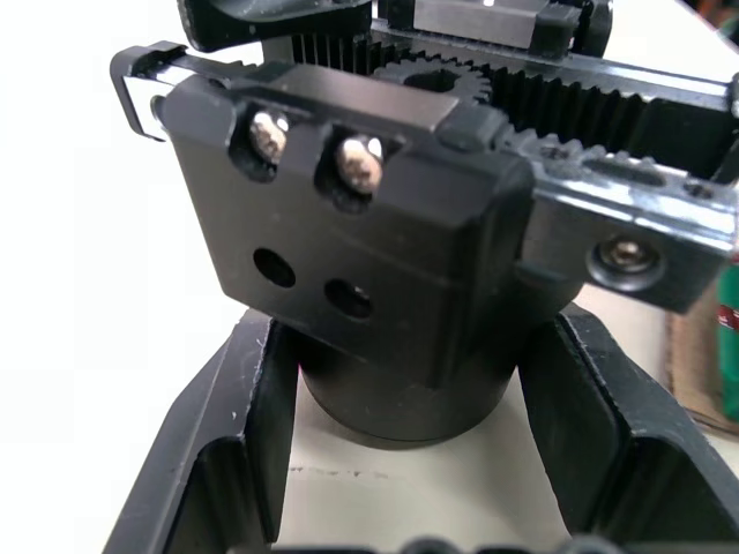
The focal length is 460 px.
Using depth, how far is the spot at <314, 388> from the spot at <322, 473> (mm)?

Around 16 millimeters, point to point.

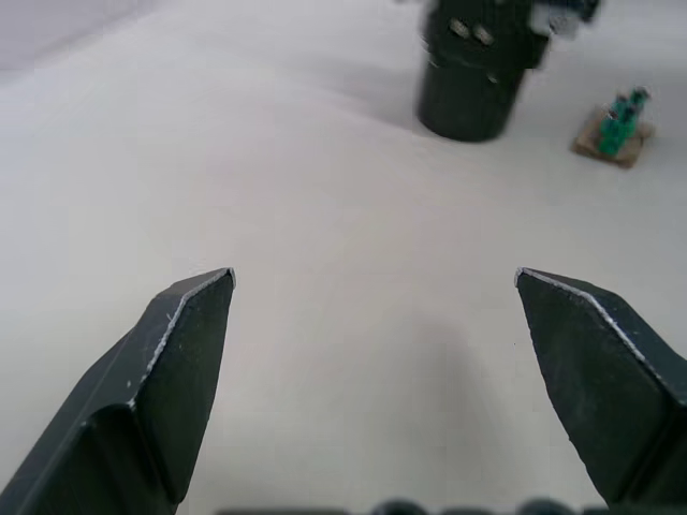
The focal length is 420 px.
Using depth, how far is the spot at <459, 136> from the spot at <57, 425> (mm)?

Around 199 millimeters, point to point.

